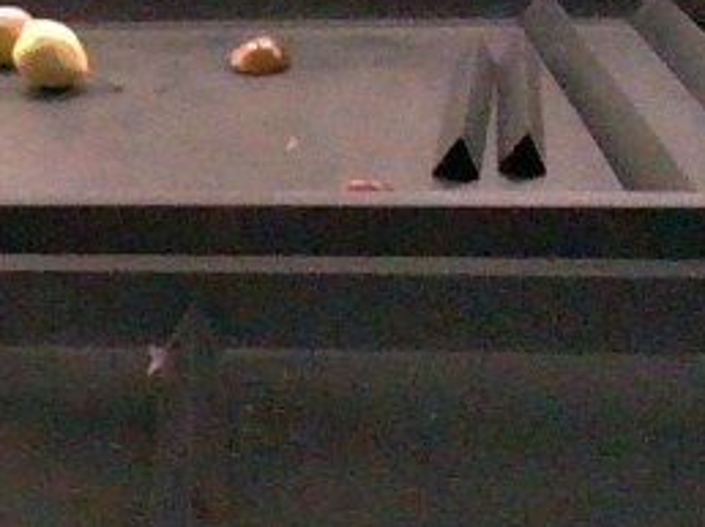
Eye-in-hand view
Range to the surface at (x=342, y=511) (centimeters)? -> 69.6 cm
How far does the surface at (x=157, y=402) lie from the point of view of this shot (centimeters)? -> 78.0 cm
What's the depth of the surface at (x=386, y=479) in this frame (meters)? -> 0.728 m
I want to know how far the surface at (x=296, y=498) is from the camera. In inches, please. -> 27.6 in
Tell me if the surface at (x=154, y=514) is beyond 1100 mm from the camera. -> no
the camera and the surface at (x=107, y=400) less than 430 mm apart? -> no
